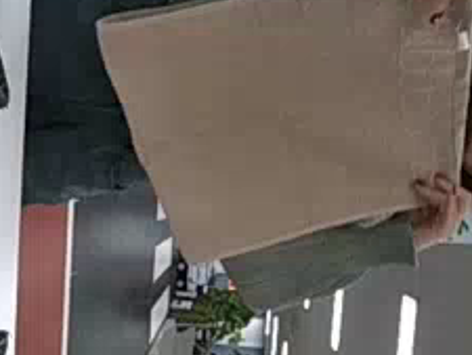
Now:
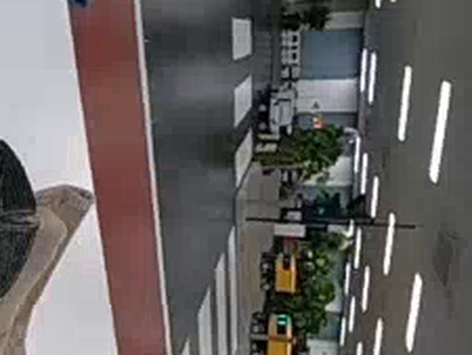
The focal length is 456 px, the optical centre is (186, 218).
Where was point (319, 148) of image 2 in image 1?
[233, 309]
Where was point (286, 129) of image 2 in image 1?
[202, 288]
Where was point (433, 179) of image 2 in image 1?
[334, 348]
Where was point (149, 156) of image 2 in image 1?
[65, 307]
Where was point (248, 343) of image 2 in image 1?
out of view
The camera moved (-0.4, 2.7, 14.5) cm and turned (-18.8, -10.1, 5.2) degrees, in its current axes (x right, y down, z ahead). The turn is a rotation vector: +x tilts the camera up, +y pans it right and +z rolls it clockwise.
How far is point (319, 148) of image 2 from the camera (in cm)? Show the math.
Same point in image 1: (233, 309)
Lens distortion: small
With the camera's turn undone = (233, 309) rotated by (18.8, 10.1, -5.2) degrees = (318, 150)
Shift in y = 150 - 148 = 2 px, too small to triangulate
Depth by eye ≈ 918.3 cm
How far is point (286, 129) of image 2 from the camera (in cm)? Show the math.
Same point in image 1: (202, 288)
Lens distortion: small
With the camera's turn undone = (202, 288) rotated by (18.8, 10.1, -5.2) degrees = (284, 131)
Shift in x = 284 - 286 = -2 px, too small to triangulate
Depth by eye ≈ 942.6 cm
